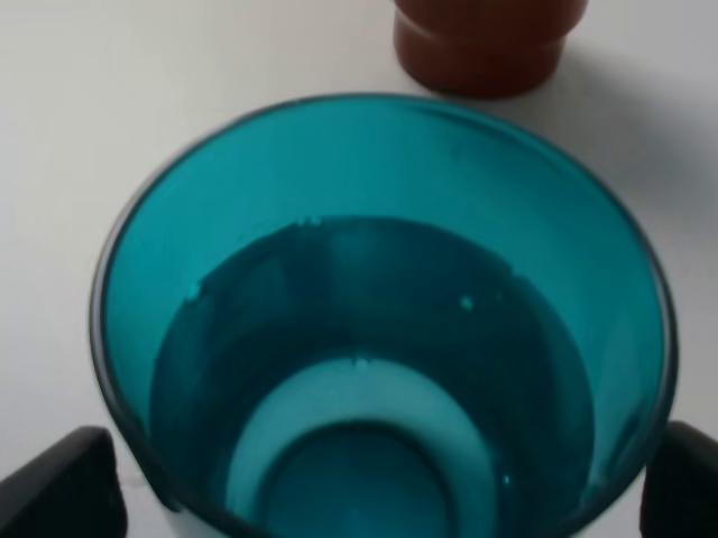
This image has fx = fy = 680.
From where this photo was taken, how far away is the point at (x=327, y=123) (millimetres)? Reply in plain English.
That's 104 mm.
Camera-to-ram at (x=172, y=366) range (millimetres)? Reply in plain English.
I can't spot any ram.
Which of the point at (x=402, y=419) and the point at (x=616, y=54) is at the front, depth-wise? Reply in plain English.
Looks like the point at (x=402, y=419).
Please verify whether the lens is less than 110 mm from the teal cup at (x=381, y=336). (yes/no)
no
